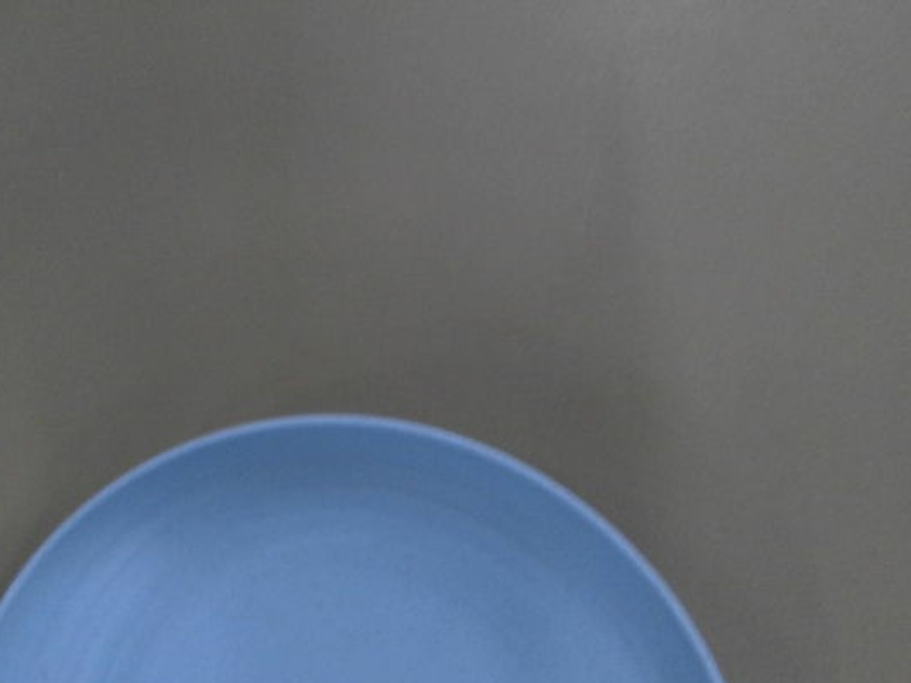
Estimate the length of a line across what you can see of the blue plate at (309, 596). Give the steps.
Actual size: about 19.3 cm
Opposite edges: (4, 598), (673, 598)
Size in pixels = 673 - 4 = 669 px
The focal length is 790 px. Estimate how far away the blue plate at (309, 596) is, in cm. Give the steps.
Distance = focal length * actual size / size in pixels = 790 * 19.3 / 669 = 22.8 cm
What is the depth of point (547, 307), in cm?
25.0
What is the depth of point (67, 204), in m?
0.270
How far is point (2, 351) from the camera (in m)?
0.267
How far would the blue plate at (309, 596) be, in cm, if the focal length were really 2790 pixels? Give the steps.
Distance = focal length * actual size / size in pixels = 2790 * 19.3 / 669 = 80.5 cm
